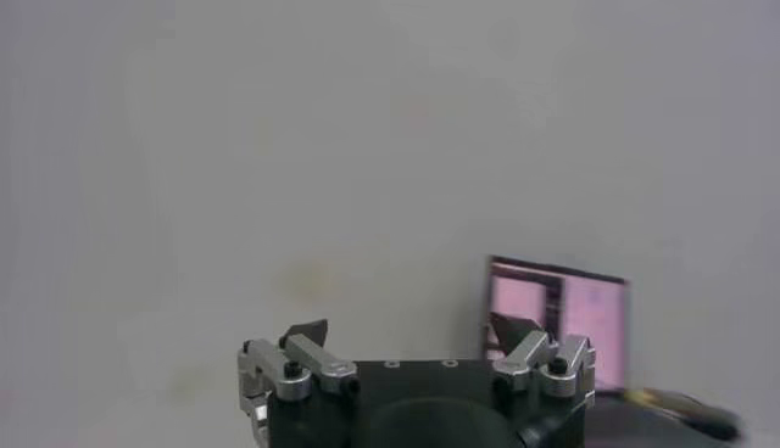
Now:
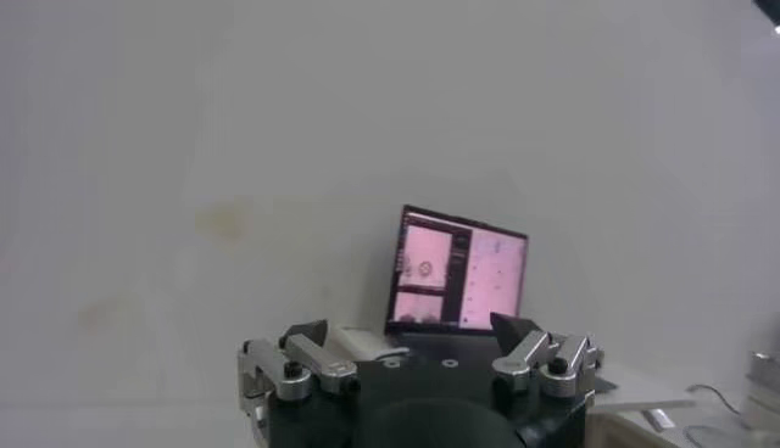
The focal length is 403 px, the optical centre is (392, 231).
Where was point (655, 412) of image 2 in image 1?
out of view
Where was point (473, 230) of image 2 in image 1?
[565, 278]
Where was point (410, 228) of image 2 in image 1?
[497, 280]
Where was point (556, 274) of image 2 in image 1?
[662, 321]
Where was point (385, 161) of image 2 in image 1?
[465, 210]
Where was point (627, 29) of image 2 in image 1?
[715, 47]
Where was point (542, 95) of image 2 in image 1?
[627, 127]
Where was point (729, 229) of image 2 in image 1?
out of view
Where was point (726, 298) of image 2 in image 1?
out of view
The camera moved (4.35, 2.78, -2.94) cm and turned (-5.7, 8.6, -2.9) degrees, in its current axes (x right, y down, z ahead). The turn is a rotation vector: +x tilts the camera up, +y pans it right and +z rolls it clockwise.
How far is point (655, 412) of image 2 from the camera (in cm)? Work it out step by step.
Same point in image 1: out of view, so can't triangulate
Depth by eye: about 87.4 cm
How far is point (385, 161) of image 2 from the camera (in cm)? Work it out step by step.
Same point in image 1: (465, 210)
Lens distortion: small
With the camera's turn undone = (465, 210) rotated by (5.7, -8.6, 2.9) degrees = (406, 172)
Parallax in x = 406 - 385 = 21 px
Pixels from centre = 406 - 392 = 14 px
Depth = (focal length * move right - pixels from centre * move ahead) / parallax = (403 * 4.35 - 14 * (-2.94)) / 21 = (1753.05 - (-41.16)) / 21 = 1794.21 / 21 = 85.4 cm
